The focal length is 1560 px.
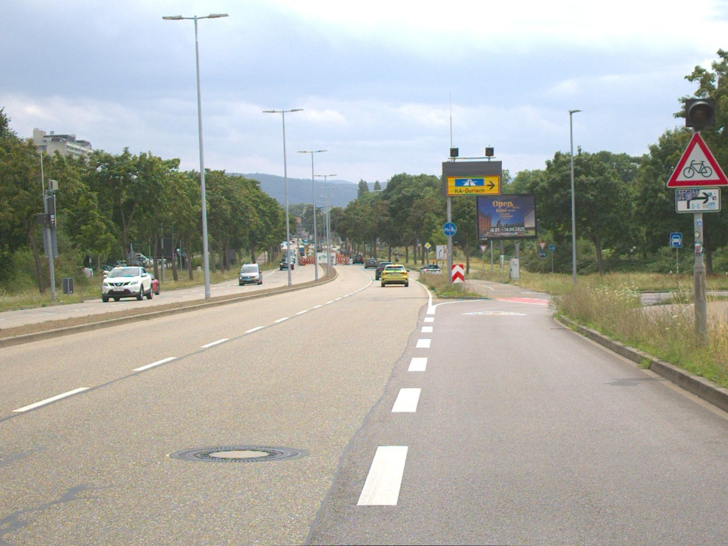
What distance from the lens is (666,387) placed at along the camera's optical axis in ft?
62.4

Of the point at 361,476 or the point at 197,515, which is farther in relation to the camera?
the point at 361,476

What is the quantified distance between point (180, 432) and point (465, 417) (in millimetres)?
3022

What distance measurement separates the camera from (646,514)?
9335 mm

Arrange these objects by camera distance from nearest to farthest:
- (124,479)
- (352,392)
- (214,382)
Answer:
(124,479) → (352,392) → (214,382)

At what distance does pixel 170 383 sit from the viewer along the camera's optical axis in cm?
1935

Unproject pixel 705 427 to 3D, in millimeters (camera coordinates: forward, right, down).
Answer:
(14437, 3166, 1420)

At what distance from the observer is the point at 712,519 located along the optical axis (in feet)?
30.2

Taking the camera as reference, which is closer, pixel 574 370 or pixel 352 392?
pixel 352 392

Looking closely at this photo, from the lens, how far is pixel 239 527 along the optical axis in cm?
885

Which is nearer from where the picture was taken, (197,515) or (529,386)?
(197,515)

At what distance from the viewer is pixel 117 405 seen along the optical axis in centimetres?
1645

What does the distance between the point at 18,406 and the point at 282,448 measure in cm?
486

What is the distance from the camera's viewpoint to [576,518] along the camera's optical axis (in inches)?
363

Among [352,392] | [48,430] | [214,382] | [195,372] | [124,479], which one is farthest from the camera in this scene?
[195,372]

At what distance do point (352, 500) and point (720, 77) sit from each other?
6119 cm

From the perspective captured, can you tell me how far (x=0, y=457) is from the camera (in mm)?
12119

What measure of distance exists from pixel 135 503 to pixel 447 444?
12.2ft

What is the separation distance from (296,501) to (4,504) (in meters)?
1.81

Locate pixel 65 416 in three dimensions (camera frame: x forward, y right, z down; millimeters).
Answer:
(15242, -2907, 1389)

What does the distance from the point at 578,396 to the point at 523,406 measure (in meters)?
1.54

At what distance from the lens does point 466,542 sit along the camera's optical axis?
849 centimetres

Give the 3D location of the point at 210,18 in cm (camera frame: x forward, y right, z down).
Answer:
(5633, -552, -912)
